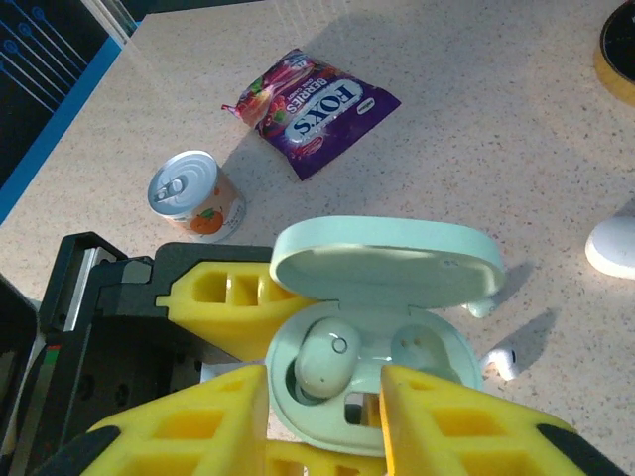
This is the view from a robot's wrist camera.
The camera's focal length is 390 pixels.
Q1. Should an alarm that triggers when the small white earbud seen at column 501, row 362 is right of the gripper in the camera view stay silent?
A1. No

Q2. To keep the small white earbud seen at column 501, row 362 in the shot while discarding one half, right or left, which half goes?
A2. Left

